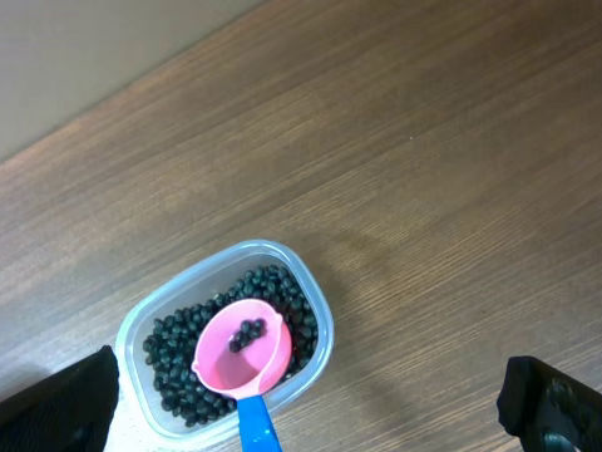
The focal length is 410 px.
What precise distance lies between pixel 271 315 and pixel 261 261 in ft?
0.143

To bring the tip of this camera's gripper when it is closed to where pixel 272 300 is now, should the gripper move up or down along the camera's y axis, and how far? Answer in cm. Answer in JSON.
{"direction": "down", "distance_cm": 2.7}

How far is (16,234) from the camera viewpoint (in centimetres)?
46.7

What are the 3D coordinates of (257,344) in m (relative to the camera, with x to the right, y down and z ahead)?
(-0.035, 0.097, 0.334)

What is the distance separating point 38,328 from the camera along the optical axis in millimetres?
421

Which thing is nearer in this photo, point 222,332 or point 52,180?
point 222,332

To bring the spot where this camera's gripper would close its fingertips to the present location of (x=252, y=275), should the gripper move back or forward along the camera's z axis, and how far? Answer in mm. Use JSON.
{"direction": "forward", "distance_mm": 244}

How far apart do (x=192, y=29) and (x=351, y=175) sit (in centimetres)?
26.7

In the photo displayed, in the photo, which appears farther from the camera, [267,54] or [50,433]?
[267,54]

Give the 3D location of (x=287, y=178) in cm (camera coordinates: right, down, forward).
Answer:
(-1.3, -4.7, 40.6)

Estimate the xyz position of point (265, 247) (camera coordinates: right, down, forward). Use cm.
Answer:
(-2.7, 1.7, 31.0)

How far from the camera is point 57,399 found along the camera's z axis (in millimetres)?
75

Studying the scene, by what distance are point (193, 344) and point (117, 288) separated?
13.0 cm

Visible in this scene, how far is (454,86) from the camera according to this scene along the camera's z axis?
39.5cm

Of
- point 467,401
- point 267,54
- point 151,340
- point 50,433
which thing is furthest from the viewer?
point 267,54

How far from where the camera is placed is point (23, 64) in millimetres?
426

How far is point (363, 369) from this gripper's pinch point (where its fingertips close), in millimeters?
258

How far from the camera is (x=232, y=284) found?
348 millimetres

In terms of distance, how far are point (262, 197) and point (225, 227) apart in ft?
0.156

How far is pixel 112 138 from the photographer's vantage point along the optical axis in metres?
0.477

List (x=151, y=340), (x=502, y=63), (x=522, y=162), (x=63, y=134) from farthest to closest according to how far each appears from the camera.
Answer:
(x=63, y=134)
(x=502, y=63)
(x=522, y=162)
(x=151, y=340)

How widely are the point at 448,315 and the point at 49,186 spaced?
45.3 centimetres

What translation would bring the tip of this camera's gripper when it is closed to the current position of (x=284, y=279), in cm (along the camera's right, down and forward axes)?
(-1.7, 0.8, 23.4)

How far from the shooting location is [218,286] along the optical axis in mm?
342

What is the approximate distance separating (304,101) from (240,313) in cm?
23.1

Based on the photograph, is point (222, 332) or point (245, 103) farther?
point (245, 103)

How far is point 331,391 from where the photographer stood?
1.098 feet
